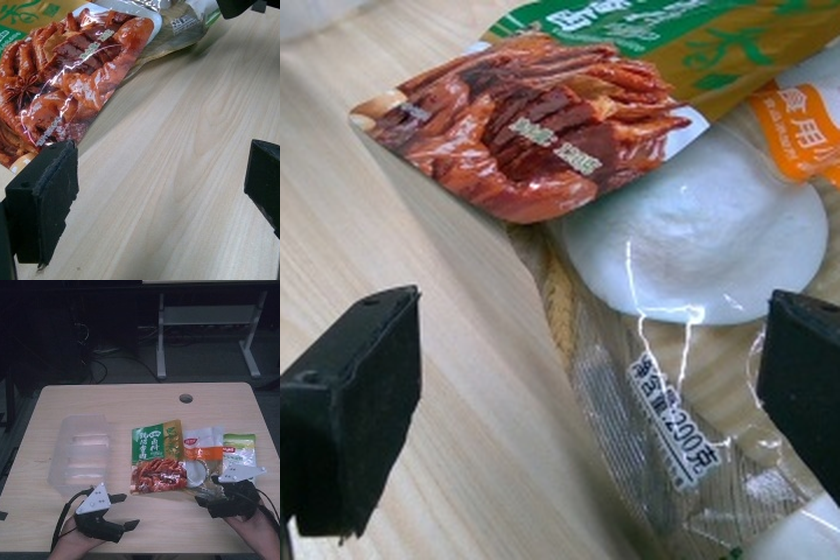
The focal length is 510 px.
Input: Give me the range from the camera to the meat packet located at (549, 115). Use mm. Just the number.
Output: 186
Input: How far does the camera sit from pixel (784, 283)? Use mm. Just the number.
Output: 143
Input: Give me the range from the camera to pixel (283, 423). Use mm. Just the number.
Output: 63
